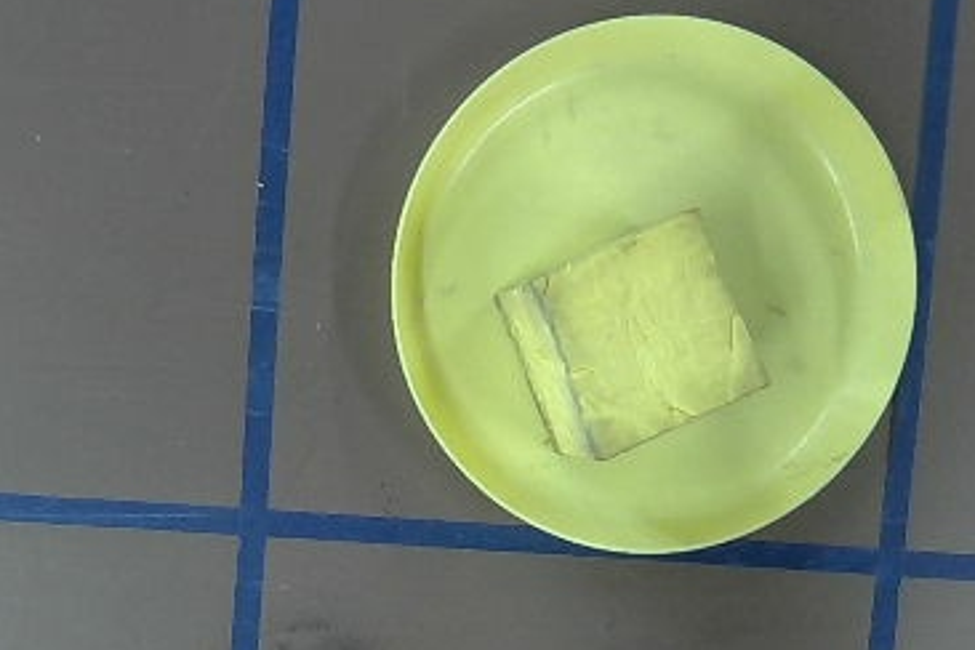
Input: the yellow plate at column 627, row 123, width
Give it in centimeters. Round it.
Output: 19 centimeters
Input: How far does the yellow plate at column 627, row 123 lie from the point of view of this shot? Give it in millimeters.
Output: 442 millimeters
